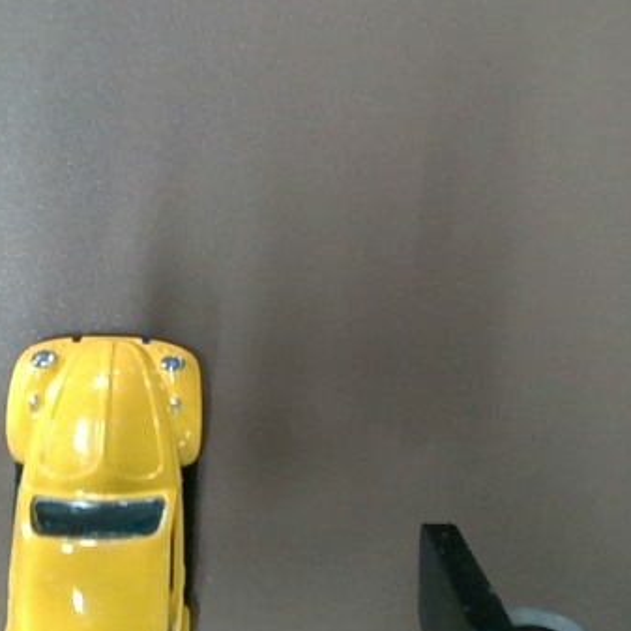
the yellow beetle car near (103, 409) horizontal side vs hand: Left
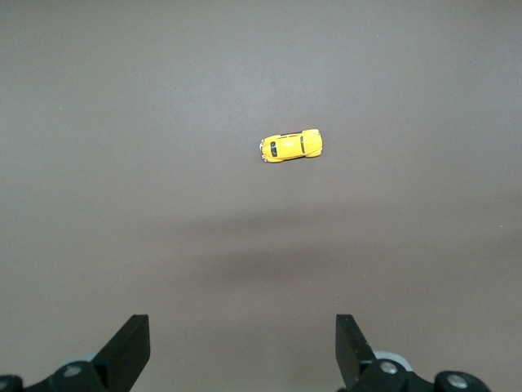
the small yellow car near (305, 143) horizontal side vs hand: Right
